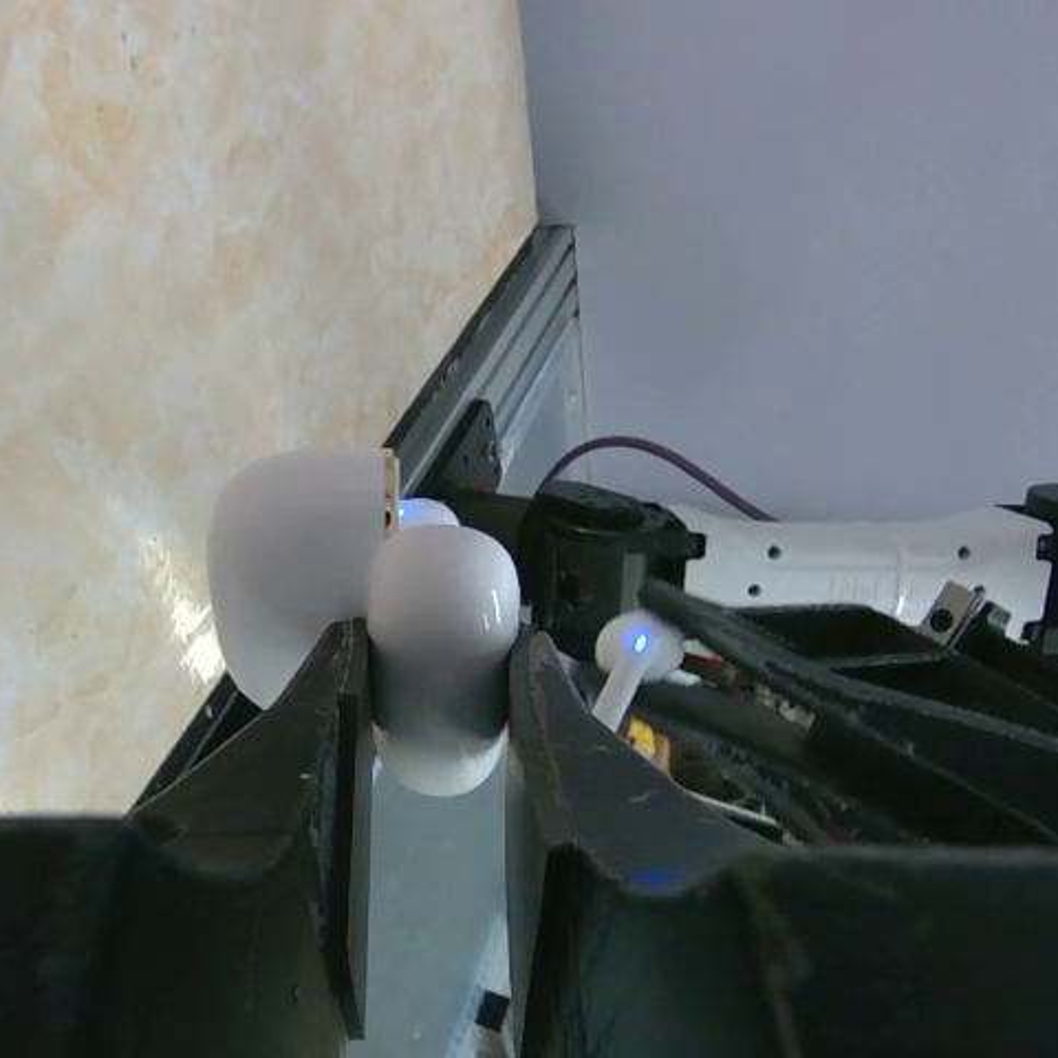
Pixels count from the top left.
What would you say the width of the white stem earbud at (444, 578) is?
roughly 1.9 cm
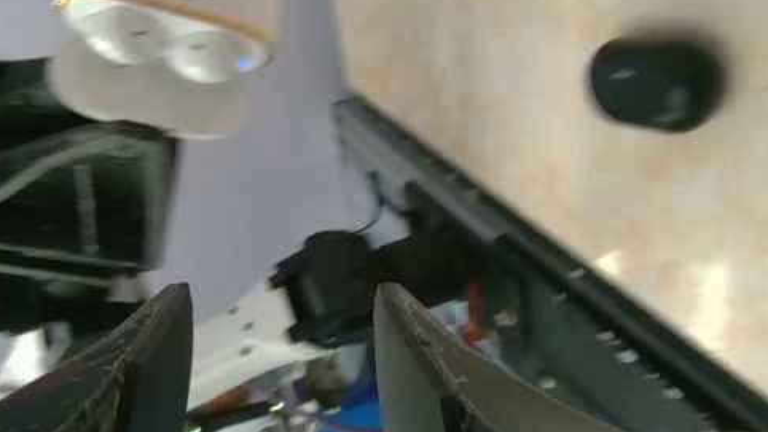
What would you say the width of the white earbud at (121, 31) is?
roughly 1.4 cm
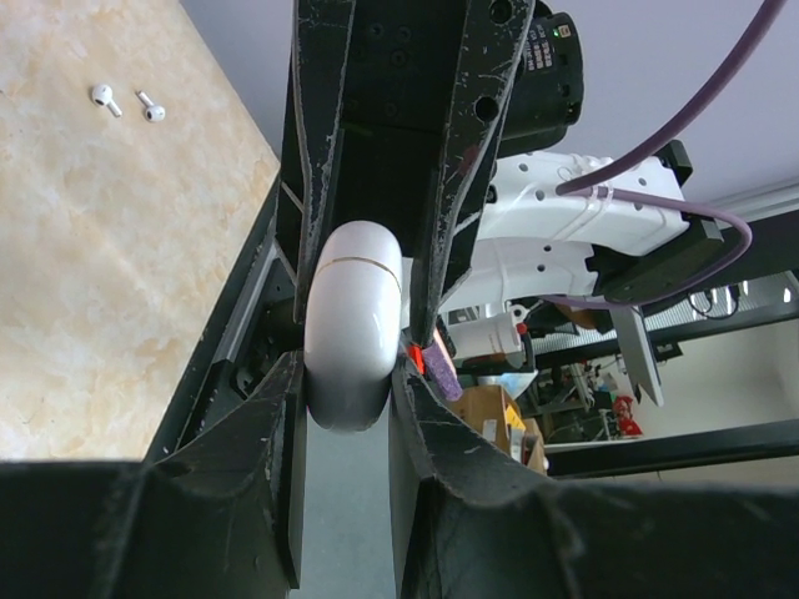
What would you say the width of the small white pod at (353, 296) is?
roughly 2.2 cm
